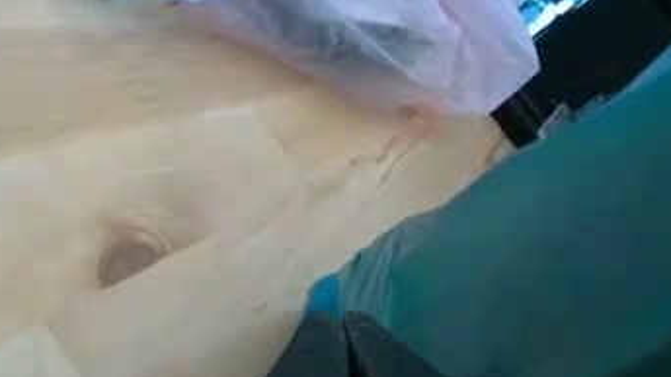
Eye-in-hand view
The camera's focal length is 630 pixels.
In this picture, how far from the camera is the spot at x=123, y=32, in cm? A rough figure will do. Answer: Approximately 24 centimeters
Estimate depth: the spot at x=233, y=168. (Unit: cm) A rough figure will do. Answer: Approximately 24 centimeters
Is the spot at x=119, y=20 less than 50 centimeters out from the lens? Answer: Yes
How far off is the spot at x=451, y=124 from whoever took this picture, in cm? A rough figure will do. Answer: Approximately 47 centimeters
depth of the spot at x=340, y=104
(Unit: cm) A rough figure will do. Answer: Approximately 35 centimeters
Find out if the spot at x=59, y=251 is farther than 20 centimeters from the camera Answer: No
